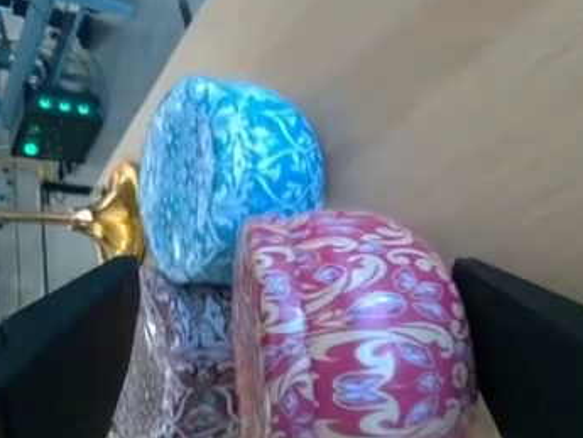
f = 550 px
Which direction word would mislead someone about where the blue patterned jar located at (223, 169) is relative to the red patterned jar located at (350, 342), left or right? Right
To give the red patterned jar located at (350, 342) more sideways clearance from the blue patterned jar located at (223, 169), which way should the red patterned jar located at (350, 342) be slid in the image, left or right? Right
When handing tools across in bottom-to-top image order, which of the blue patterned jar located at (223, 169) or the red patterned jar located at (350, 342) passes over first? The red patterned jar
